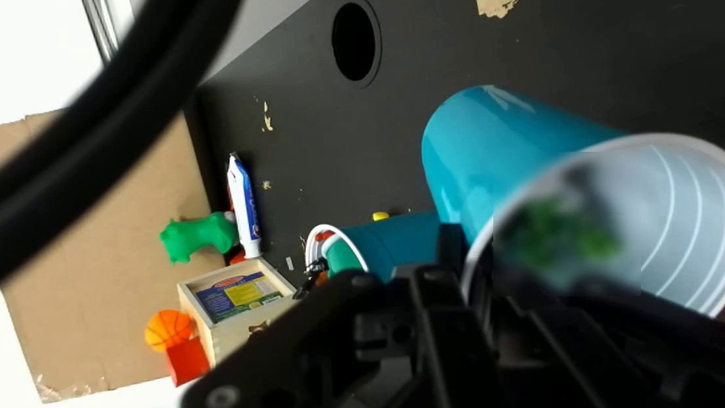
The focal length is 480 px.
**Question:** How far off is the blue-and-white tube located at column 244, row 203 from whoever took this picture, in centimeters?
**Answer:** 76.9 cm

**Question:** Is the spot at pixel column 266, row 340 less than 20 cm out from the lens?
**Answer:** yes

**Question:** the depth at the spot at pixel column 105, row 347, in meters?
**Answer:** 0.829 m

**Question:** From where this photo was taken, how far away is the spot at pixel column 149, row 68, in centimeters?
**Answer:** 9.4 cm

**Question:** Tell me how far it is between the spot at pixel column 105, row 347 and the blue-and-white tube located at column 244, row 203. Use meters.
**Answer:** 0.357 m

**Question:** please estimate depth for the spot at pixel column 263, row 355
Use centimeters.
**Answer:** 9.6 cm

